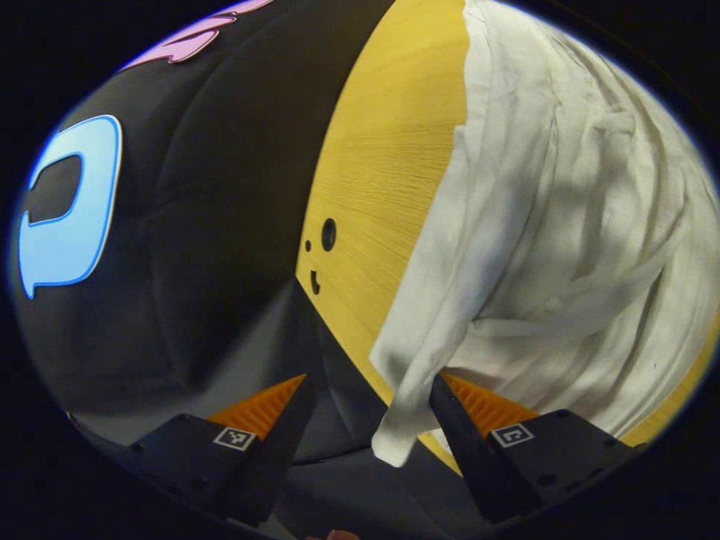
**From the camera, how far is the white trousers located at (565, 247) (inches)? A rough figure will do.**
4

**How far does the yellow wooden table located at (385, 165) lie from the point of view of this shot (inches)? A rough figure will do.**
11

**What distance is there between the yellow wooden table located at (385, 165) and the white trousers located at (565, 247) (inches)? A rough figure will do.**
10

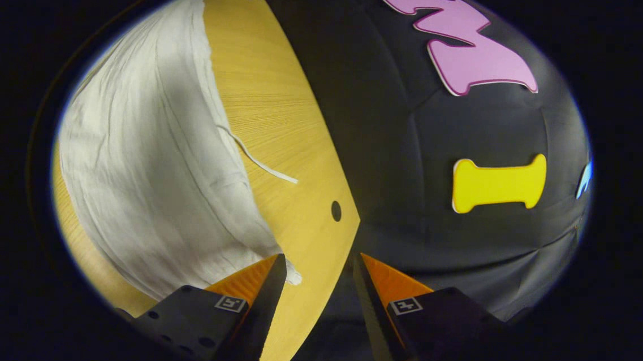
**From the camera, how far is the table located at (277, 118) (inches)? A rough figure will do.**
12

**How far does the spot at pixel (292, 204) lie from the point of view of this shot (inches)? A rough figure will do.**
12

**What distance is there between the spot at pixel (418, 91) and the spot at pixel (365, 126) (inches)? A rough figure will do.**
6

